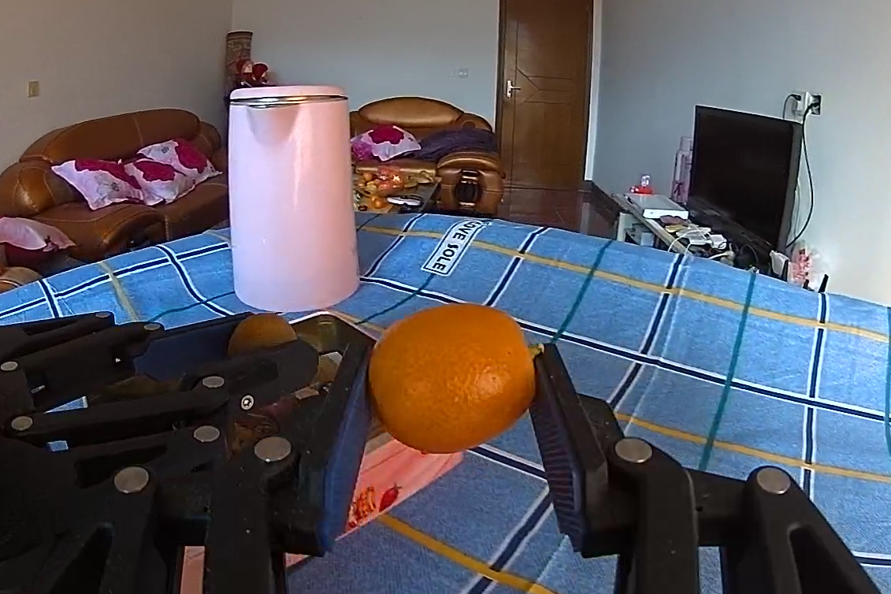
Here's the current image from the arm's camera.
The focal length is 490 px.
the orange_width: 37 millimetres.
viewer distance to the orange: 98 millimetres.
